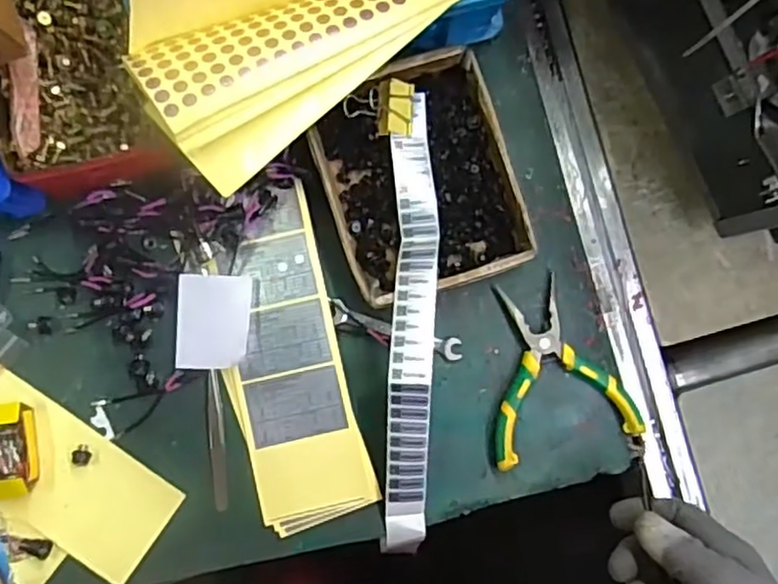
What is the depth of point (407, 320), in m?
0.48
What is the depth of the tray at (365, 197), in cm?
51.7
